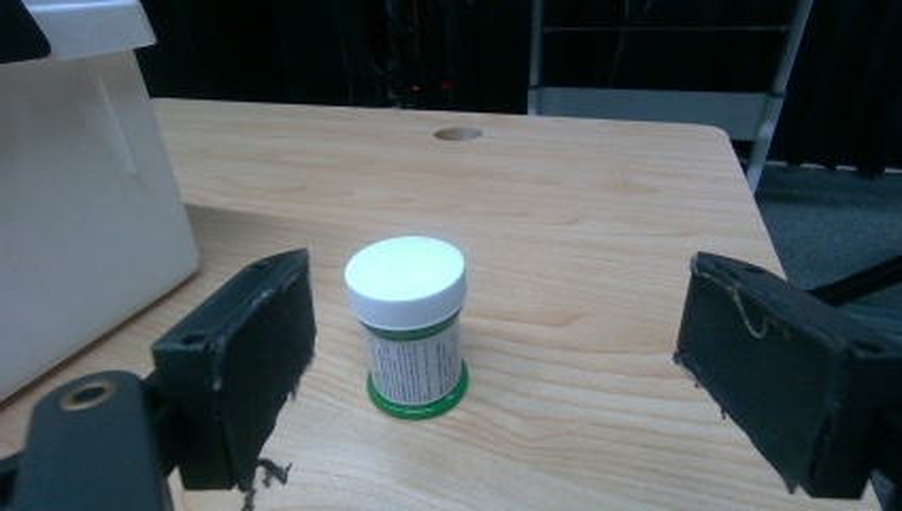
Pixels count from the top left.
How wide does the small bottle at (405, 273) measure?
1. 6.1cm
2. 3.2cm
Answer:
2
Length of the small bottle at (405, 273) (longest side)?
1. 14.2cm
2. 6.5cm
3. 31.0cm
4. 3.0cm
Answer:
2
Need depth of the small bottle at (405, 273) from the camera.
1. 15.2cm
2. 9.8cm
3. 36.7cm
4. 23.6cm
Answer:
1
